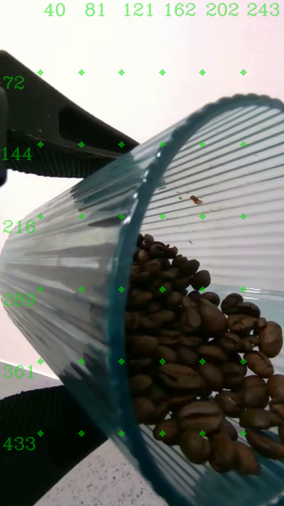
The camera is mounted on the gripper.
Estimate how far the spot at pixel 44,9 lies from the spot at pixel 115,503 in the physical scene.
62.1 cm
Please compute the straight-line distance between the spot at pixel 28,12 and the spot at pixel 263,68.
40.7 cm
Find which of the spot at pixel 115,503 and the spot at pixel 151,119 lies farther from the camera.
the spot at pixel 151,119
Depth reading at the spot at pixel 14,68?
6.6 cm
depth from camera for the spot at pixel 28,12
47.8 cm
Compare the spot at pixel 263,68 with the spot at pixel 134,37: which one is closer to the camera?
the spot at pixel 263,68
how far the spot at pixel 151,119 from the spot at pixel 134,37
11.3 cm
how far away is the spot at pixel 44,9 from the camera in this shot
46.0 cm
